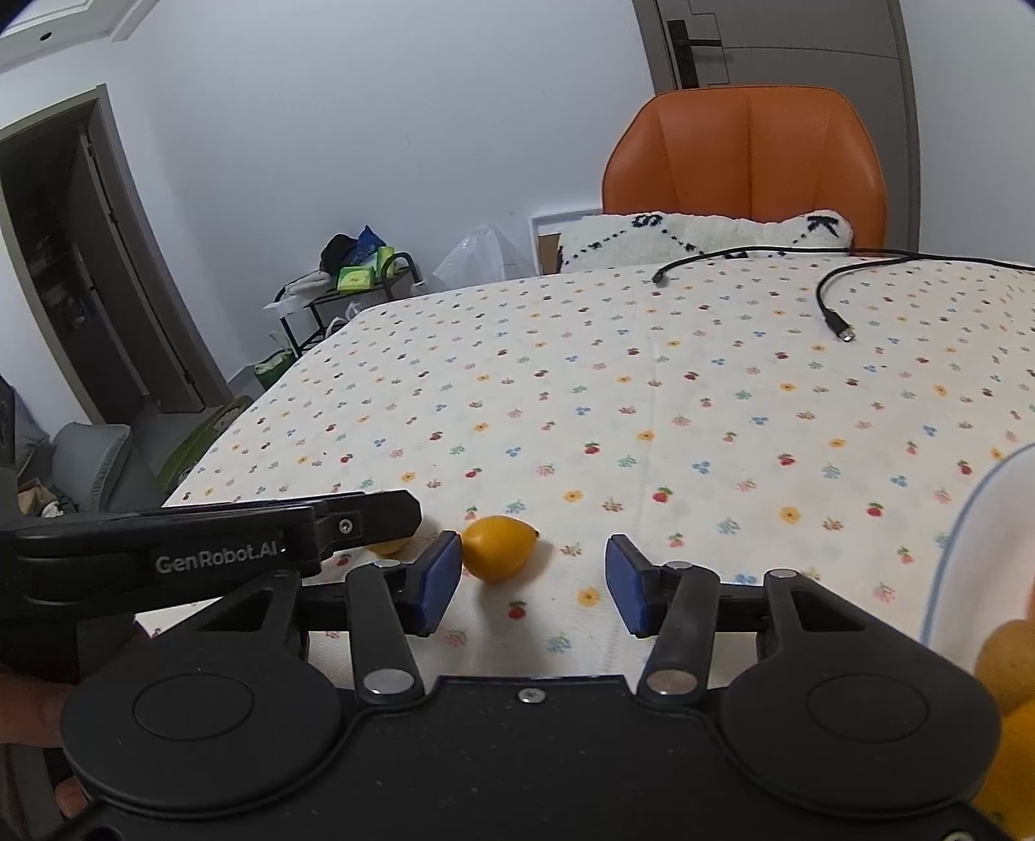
Query: Jaw opening for the yellow lemon located at x=497, y=544?
Result: 0.025 m
Query: The yellow lemon located at x=497, y=544 — depth?
[A] 0.105 m
[B] 0.167 m
[C] 0.066 m
Result: [B]
